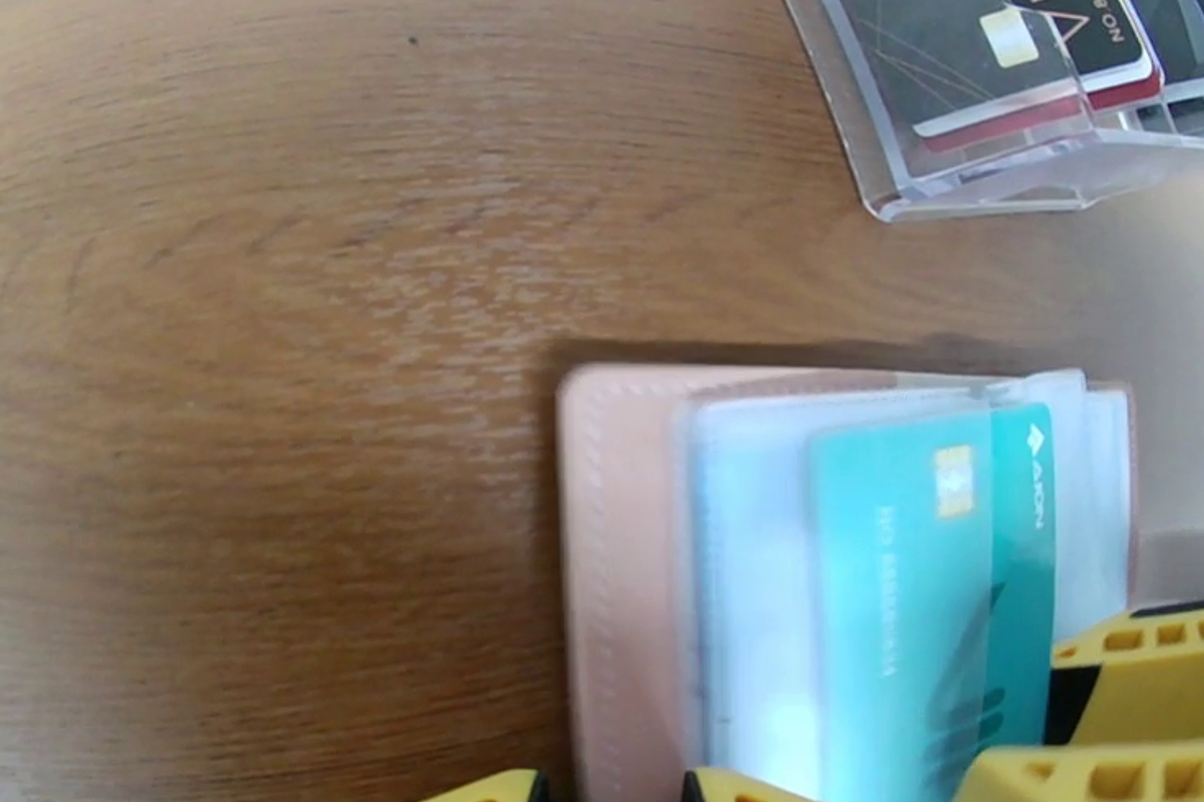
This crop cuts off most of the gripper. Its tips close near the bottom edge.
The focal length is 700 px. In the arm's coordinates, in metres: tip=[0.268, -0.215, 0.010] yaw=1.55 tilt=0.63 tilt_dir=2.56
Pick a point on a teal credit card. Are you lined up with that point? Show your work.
Teal credit card: at (932, 510)
Going straight down, the gripper lands at: (643, 782)
Offset right in the image ≈ 0.043 m
Offset up in the image ≈ 0.038 m
Image right, in the arm's axes = (cos(yaw), sin(yaw)) = (cos(1.55), sin(1.55)) = (0.021, 1.000)
Image up, in the arm's axes = (-sin(yaw), cos(yaw)) = (-1.000, 0.021)
Move = offset right * image right + offset up * image up = 0.043 * (0.021, 1.000) + 0.038 * (-1.000, 0.021) = (-0.037, 0.044) m
Target = tip + move = (0.268, -0.215) + (-0.037, 0.044) = (0.231, -0.171) m
Length of the move = sqrt((-0.037)^2 + 0.044^2) = 0.057 m
Lined up (within 0.02 m)? 0.057 >= 0.02, so no
